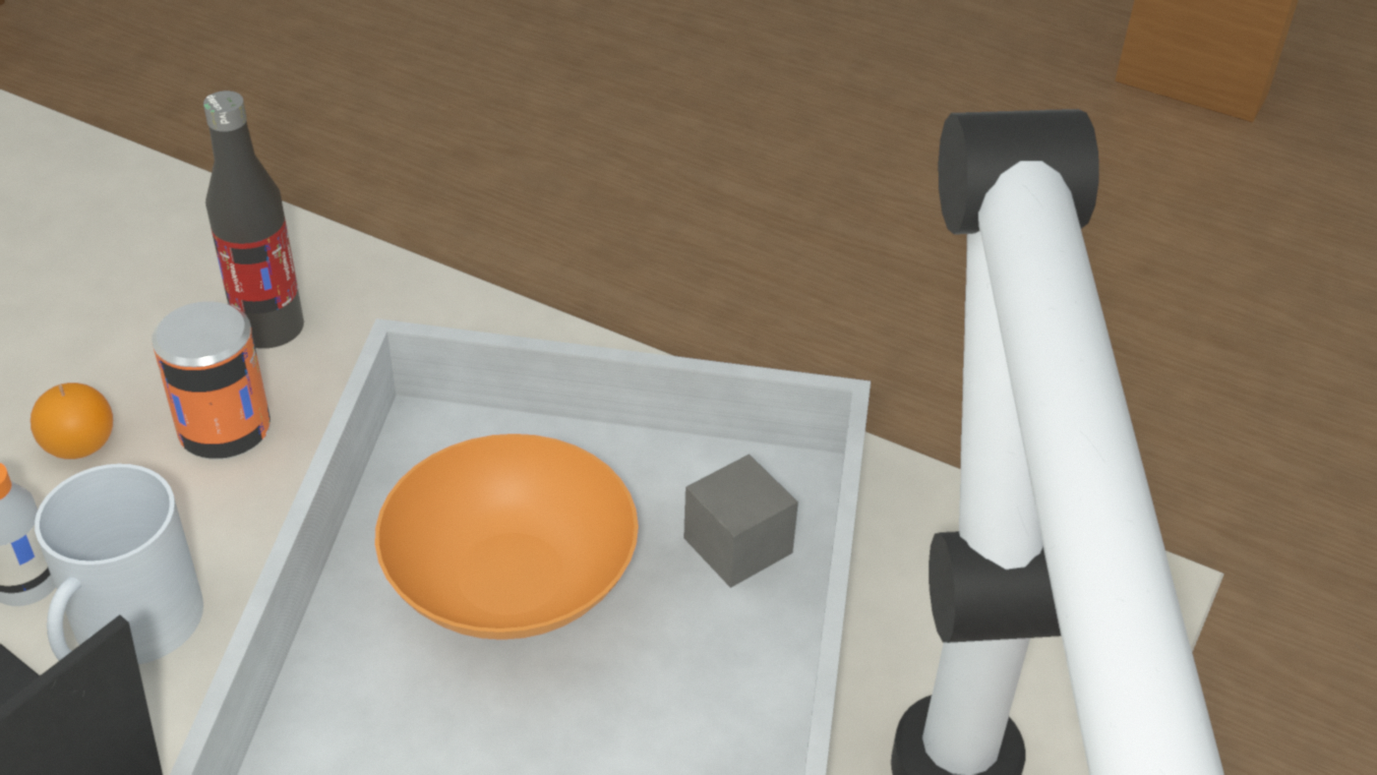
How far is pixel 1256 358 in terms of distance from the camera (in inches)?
98.43

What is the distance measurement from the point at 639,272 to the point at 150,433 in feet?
4.460

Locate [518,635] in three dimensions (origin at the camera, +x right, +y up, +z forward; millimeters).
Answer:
(-117, -171, 1121)

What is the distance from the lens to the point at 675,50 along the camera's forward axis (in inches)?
121.54

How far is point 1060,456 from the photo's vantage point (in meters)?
0.734

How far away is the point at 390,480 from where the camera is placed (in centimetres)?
128.3

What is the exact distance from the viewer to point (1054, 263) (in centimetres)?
81.3

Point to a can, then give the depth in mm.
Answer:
(211,380), 1235 mm

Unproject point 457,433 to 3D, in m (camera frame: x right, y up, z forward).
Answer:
(-0.188, -0.037, 1.322)

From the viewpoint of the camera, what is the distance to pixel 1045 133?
0.871 meters

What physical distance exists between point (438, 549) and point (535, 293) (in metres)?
1.376

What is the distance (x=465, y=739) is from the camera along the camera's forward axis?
3.648ft

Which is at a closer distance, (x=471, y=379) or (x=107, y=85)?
(x=471, y=379)

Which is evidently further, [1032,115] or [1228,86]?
[1228,86]

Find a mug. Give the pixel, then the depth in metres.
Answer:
(128, 581), 1.096 metres

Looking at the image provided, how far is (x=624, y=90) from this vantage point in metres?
2.984

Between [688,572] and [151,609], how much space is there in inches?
15.11

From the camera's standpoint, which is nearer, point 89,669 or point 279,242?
point 89,669

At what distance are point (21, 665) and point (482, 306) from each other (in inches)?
19.45
